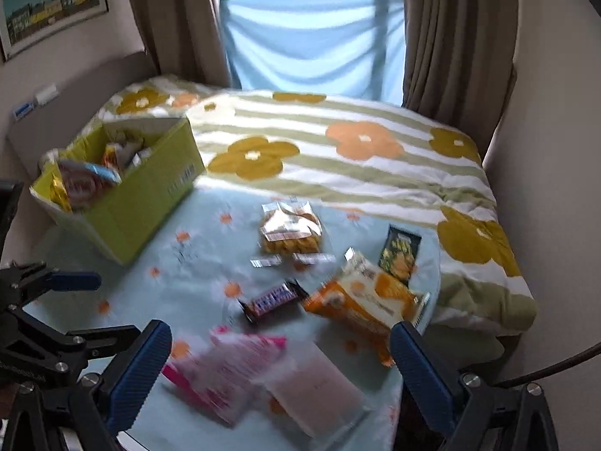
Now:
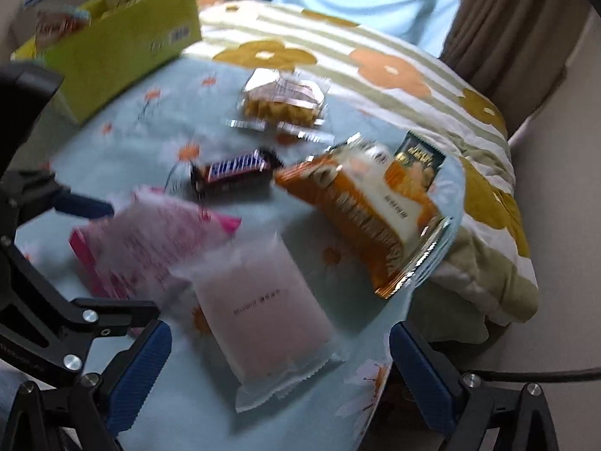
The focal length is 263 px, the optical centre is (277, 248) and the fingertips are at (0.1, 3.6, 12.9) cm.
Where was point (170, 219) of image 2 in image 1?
[244, 350]
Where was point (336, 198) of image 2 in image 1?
[347, 313]
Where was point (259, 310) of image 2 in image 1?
[315, 393]
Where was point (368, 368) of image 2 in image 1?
[386, 409]
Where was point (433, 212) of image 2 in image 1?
[414, 298]
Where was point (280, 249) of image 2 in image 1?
[318, 353]
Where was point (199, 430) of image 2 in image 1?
out of view
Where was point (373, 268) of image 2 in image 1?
[378, 349]
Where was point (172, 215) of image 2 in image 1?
[244, 347]
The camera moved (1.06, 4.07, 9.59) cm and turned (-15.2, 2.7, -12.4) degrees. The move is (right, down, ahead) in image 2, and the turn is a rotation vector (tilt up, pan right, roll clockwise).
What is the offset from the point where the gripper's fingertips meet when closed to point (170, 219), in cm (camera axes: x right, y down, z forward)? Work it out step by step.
Match in image 1: (244, 350)
Lens distortion: small
With the camera's turn undone = (244, 350) rotated by (15.2, -2.7, 12.4) degrees = (221, 267)
Shift in x = 221 − 170 = 51 px
Pixels from centre = 221 − 277 = -56 px
Depth = (focal length × move right − pixels from centre × move ahead) ÷ shift = (263 × 1.06 − (-56) × 9.59) ÷ 51 = (278.78 − (-537.04)) ÷ 51 = 815.82 ÷ 51 = 16.0 cm
Right of the camera ≈ -7.0 cm
Down from the camera ≈ -1.9 cm
Offset = (right, down, depth) − fingertips = (-7.0, -1.9, 16.0) − (0.1, 3.6, 12.9) = (-7.1, -5.5, 3.1) cm
Between the fingers? no
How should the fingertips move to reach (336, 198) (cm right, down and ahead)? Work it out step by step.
Match in image 1: (347, 313)
Lens distortion: too large to triangulate
Estimated depth ≈ 15.9 cm
Right of the camera ≈ 3.7 cm
Down from the camera ≈ -3.1 cm
Offset = (right, down, depth) − fingertips = (3.7, -3.1, 15.9) − (0.1, 3.6, 12.9) = (3.6, -6.7, 3.0) cm
Between the fingers? no
